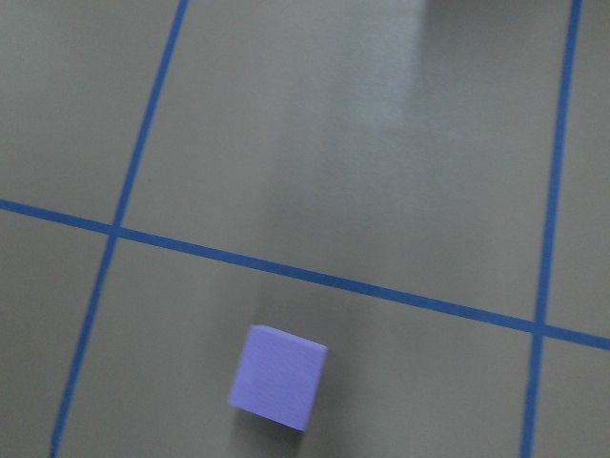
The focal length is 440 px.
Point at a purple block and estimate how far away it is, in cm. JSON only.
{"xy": [280, 364], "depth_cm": 33.4}
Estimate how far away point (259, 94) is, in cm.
44.3
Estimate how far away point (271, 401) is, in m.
0.329
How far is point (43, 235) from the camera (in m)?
0.428
